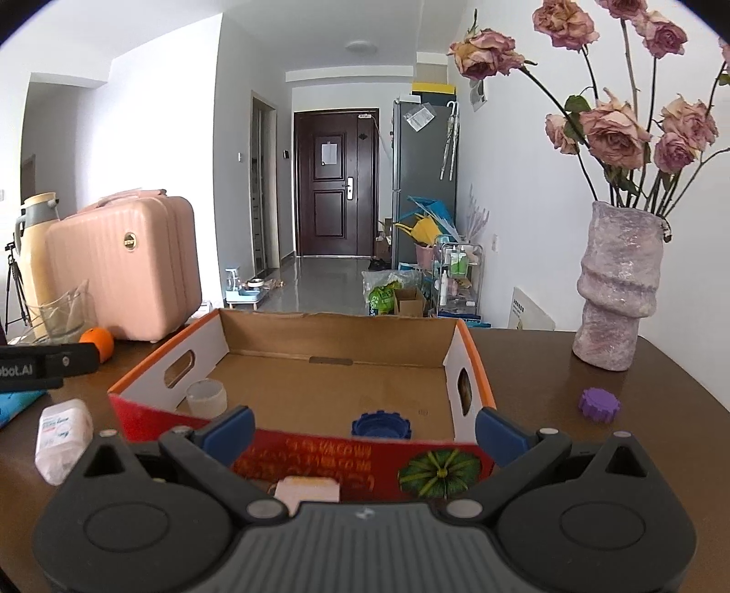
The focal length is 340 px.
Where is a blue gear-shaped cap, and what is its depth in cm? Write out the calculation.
Position in the image: (381, 424)
Edges: (352, 422), (410, 426)
Size in the image = sqrt((410 - 352)^2 + (426 - 422)^2) = 58 px
Actual size ≈ 5.5 cm
Depth = focal length * actual size / size in the image = 340 * 5.5 / 58 = 32.2 cm
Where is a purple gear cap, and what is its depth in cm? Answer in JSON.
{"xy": [599, 404], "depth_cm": 32.2}
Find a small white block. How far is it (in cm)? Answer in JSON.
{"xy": [307, 491], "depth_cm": 20.7}
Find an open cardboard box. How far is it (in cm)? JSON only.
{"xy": [338, 324], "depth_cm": 43.4}
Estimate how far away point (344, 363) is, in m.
0.45
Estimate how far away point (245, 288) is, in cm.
294.4
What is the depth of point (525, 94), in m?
1.08
